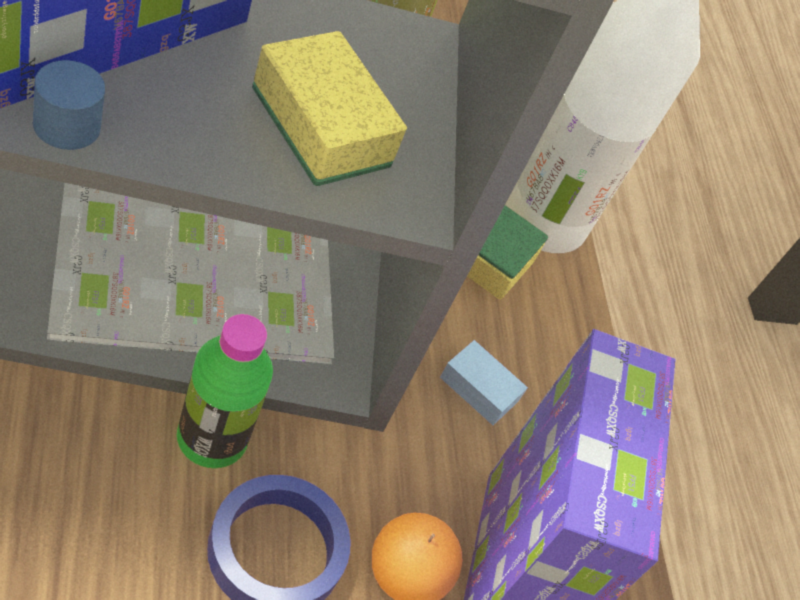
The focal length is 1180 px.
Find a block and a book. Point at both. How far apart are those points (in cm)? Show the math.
Block: at (483, 382), depth ≈ 97.3 cm
Book: at (184, 278), depth ≈ 94.6 cm
Offset in the image plane ≈ 25.7 cm
Depth offset = 97.3 - 94.6 = 2.7 cm
Distance = sqrt(offset in the image plane^2 + depth offset^2) = sqrt(25.7^2 + 2.7^2) = 25.8 cm
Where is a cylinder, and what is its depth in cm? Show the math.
Location: (68, 105)
Opposite edges: (66, 149), (70, 61)
Apparent size = sqrt((70 - 66)^2 + (149 - 61)^2) = 88 px
Actual size ≈ 5.3 cm
Distance = focal length * actual size / apparent size = 1180 * 5.3 / 88 = 71.1 cm
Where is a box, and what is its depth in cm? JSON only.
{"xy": [580, 482], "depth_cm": 71.0}
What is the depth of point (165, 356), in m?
0.910
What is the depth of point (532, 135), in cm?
67.8
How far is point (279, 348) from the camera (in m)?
0.932
